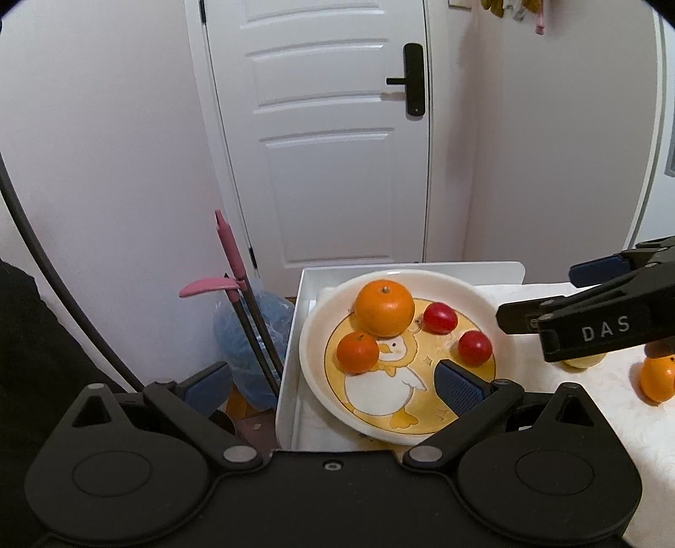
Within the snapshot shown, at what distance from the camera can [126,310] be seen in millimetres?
627

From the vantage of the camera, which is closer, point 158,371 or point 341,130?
point 158,371

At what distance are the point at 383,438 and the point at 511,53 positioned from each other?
3.297 ft

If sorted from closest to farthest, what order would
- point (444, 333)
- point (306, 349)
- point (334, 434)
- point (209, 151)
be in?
1. point (334, 434)
2. point (306, 349)
3. point (444, 333)
4. point (209, 151)

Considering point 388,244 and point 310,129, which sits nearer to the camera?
point 310,129

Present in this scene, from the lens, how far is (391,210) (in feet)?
4.047

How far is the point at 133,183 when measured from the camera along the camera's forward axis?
640mm

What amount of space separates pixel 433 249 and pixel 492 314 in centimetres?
111.6

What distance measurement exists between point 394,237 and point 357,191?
0.265 m

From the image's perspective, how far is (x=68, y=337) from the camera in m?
0.340

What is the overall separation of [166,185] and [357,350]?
824mm

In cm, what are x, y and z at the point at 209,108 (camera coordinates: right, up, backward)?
(-45.8, 68.1, -95.9)

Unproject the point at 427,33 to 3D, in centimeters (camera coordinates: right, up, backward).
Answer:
(32.1, 88.7, -77.1)

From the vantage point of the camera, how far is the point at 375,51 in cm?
83.7

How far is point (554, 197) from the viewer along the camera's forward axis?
607mm

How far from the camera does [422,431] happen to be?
0.223 m

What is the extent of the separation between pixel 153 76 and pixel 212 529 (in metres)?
1.021

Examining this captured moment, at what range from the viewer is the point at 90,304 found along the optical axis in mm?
507

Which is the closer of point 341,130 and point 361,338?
point 361,338

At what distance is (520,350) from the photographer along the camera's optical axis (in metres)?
0.245

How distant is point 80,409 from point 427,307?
29.6 centimetres

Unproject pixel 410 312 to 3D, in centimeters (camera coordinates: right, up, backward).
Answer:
(7.4, -1.9, -29.7)

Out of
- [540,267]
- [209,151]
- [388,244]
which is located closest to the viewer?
[540,267]
